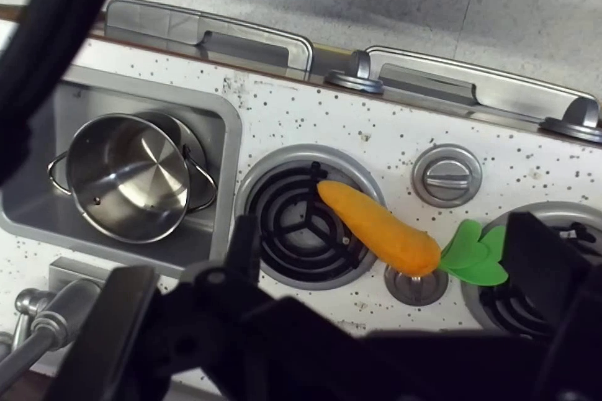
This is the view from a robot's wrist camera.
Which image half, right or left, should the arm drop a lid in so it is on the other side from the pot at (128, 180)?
right
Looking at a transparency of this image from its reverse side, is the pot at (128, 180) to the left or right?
right
